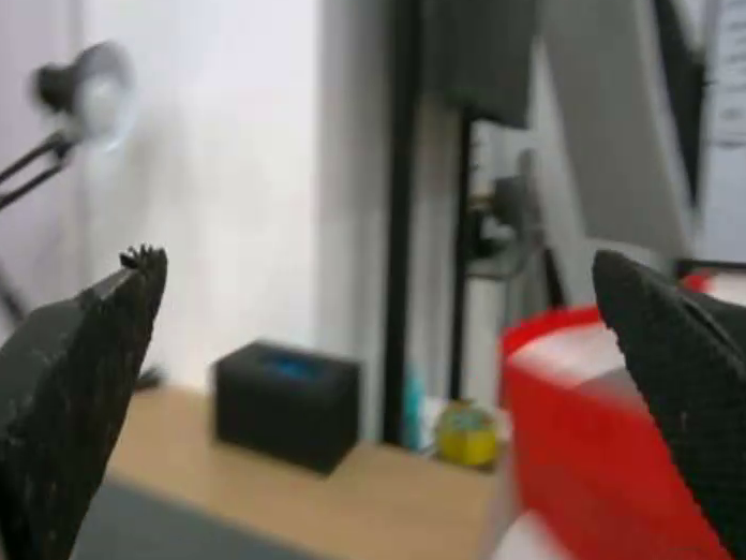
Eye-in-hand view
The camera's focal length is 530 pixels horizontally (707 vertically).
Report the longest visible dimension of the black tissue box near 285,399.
Approximately 21.8 centimeters.
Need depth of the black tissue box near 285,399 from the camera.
Approximately 73.1 centimeters.
